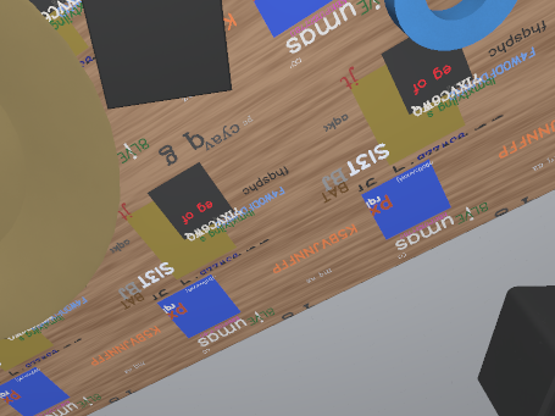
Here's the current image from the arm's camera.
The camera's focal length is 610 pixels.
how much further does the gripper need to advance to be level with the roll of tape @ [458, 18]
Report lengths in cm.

Approximately 23.6 cm.

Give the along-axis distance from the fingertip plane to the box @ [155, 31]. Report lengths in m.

The box @ [155, 31] is 0.185 m ahead.

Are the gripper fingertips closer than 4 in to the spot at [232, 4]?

No.

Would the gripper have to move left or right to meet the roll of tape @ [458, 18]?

I'd say right.

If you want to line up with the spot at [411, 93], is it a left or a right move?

It's right for the spot at [411, 93].

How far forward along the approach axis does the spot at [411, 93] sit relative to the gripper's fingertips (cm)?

25.5 cm in the pointing direction.

